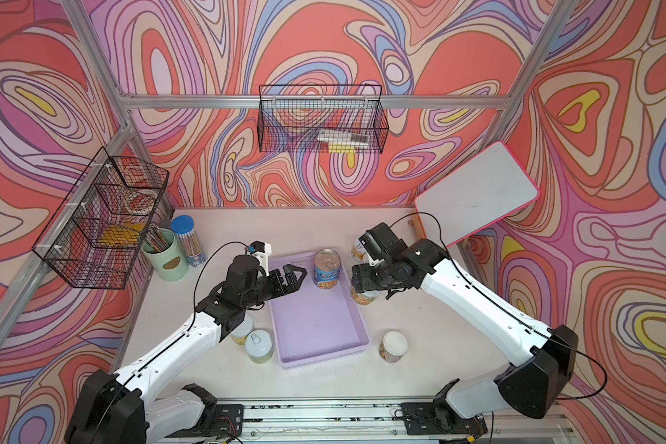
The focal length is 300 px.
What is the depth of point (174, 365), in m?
0.47
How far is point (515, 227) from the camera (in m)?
0.92
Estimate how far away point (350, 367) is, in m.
0.84
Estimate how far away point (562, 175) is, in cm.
74.9
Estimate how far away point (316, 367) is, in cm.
83.8
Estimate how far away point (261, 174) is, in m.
1.14
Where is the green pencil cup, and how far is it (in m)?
(161, 248), 0.938 m
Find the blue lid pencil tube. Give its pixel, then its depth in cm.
(183, 226), 90.6 cm
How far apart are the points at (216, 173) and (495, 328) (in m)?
1.00
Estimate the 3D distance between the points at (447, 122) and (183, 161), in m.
0.93
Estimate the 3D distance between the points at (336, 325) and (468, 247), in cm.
64.1
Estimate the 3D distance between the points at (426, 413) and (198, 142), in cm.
106.4
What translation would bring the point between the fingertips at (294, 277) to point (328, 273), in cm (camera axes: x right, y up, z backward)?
10.4, -0.3, -11.0
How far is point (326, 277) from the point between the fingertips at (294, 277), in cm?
15.7
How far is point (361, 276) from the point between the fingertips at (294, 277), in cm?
19.3
